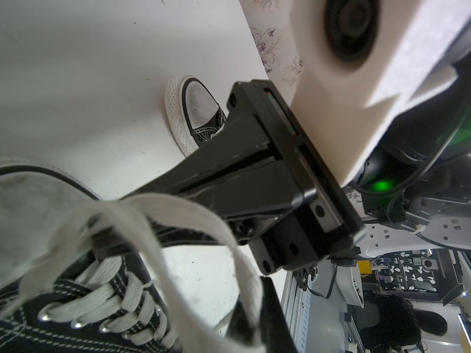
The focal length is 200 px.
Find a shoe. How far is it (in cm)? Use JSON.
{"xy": [196, 115], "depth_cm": 22.6}
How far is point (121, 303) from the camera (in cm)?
12.5
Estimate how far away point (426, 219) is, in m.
0.182
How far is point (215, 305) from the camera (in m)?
0.244
